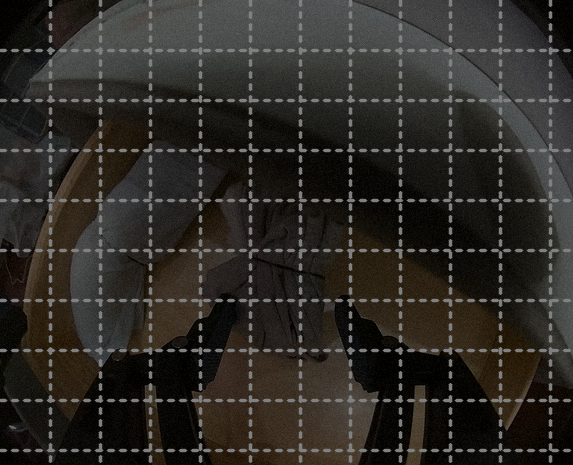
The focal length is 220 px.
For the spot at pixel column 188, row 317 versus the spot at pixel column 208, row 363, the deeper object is the spot at pixel column 188, row 317.
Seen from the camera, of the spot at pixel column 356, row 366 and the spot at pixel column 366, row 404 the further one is the spot at pixel column 366, row 404.
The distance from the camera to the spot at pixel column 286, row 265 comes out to 11.1cm.
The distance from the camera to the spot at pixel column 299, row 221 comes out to 11.1cm.
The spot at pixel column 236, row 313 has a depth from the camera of 11.7cm.
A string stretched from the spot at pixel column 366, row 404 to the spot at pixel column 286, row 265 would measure 13.5cm.
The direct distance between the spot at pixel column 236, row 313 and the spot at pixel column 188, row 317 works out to 5.0cm.
